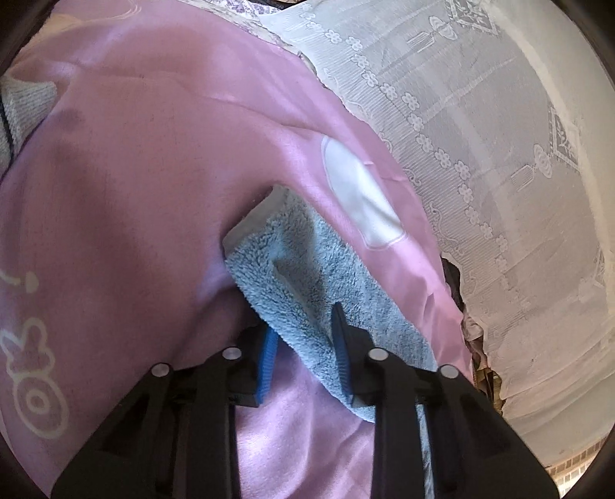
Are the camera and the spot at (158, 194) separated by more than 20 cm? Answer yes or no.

no

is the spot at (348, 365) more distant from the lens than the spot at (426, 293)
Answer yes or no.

no

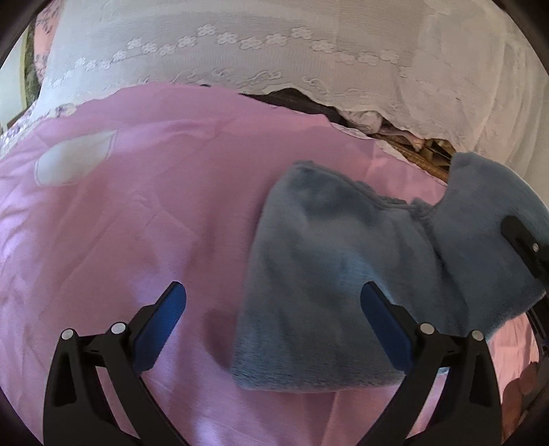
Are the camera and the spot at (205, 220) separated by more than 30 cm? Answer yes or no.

no

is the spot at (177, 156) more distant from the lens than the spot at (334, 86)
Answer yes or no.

no

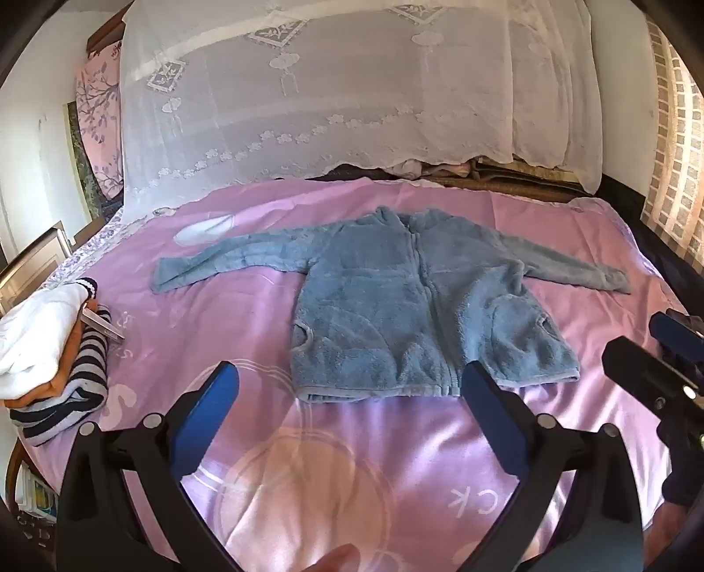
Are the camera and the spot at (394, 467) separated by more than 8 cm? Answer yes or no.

yes

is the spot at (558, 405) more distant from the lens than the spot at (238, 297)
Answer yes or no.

no

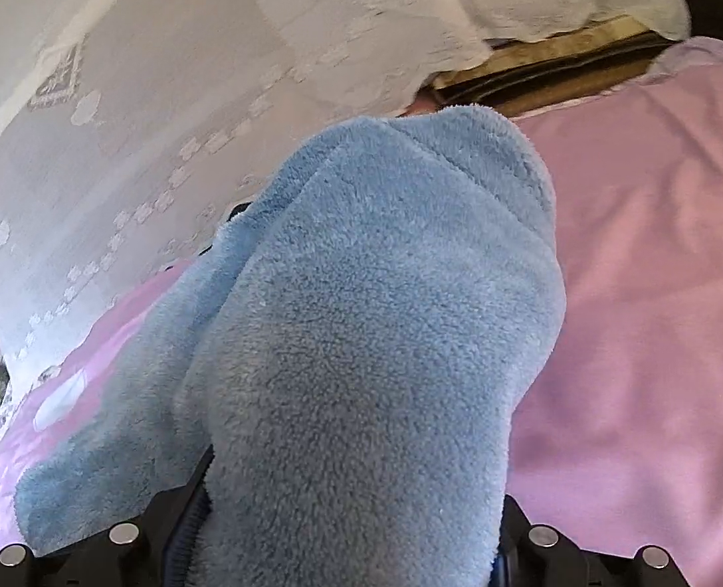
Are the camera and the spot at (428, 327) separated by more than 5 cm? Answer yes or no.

yes

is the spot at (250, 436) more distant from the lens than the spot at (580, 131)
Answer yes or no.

no

